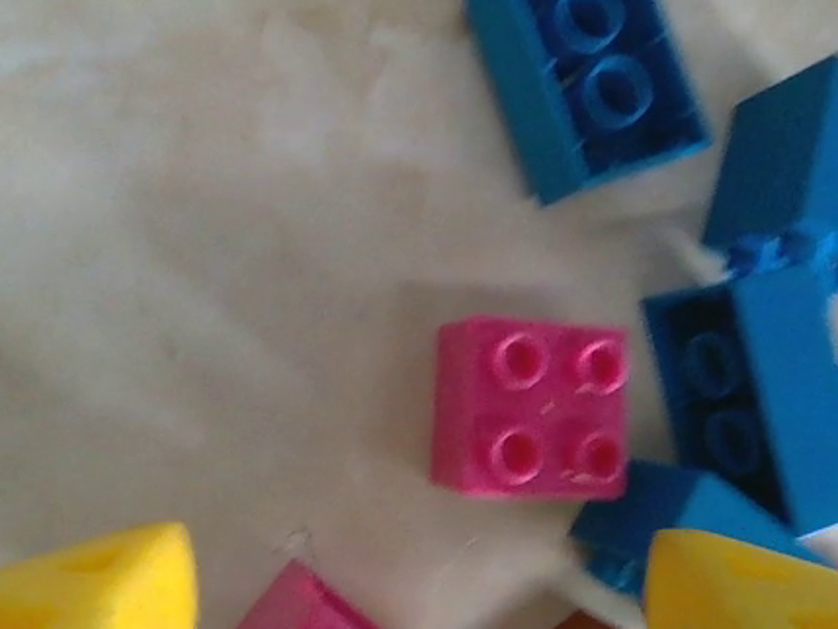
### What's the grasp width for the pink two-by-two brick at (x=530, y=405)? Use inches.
Somewhere near 1.4 inches.

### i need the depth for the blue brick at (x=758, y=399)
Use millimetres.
138 millimetres or so.

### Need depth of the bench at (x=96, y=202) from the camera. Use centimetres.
Roughly 14.0 centimetres from the viewpoint.

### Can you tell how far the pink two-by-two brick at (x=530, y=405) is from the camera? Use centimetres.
Approximately 13.6 centimetres.

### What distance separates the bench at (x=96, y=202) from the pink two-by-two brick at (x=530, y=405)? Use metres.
Close to 0.086 metres.

